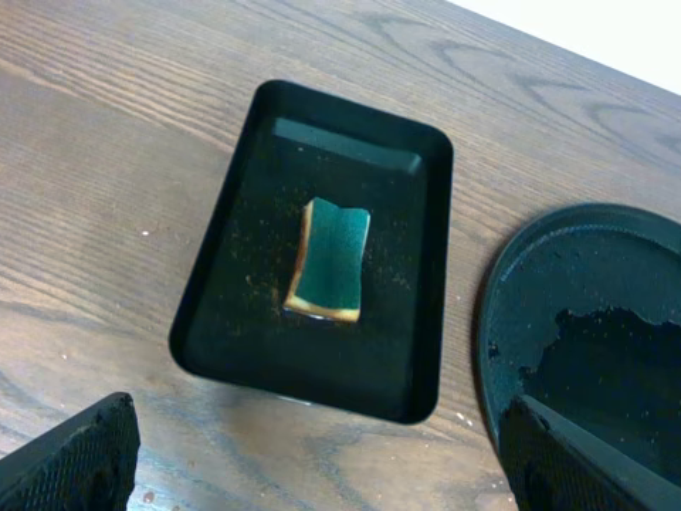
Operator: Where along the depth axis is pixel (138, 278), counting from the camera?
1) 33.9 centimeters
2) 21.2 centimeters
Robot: 1
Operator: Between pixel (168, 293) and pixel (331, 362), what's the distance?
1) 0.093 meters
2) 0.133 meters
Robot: 2
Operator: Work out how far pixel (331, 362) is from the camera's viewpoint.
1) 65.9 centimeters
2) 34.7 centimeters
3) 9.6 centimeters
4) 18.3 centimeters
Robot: 2
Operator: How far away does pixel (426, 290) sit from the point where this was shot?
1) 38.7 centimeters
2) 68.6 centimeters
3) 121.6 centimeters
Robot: 1
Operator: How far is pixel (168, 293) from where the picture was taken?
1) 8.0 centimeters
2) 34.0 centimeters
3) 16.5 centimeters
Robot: 2
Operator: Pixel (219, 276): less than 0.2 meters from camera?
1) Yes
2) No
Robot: 2
